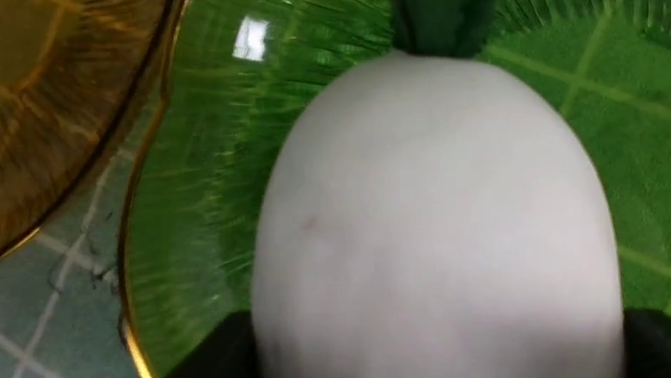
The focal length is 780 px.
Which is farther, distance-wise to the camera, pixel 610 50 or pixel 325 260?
pixel 610 50

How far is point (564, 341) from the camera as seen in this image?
3.65 inches

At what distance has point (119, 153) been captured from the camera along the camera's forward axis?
29.0cm

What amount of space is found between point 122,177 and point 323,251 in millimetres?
206

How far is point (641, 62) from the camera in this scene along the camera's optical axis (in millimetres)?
216

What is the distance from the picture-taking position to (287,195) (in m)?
0.106

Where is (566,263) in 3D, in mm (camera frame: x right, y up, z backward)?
(29, -9, -95)

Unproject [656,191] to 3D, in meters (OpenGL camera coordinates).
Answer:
(0.089, -0.001, -0.210)

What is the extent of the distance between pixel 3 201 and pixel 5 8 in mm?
80

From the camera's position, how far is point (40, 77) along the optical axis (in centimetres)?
31.1

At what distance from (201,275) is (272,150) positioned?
0.045 m

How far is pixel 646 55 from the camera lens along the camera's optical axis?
21.5 cm

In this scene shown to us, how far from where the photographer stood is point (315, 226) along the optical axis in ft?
0.328

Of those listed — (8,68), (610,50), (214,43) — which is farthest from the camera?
(8,68)

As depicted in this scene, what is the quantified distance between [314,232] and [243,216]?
15.1 centimetres

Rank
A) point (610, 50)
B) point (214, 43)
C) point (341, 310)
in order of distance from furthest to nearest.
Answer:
point (214, 43) > point (610, 50) > point (341, 310)

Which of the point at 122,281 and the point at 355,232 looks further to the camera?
the point at 122,281

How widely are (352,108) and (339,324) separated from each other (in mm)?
30

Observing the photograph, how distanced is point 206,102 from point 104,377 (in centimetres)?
10.8

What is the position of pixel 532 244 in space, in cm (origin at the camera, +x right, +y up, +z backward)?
(2.4, -0.7, -9.4)

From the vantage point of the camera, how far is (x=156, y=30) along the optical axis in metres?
0.274

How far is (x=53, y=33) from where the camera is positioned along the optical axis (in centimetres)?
31.1

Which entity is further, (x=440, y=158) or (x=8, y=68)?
(x=8, y=68)
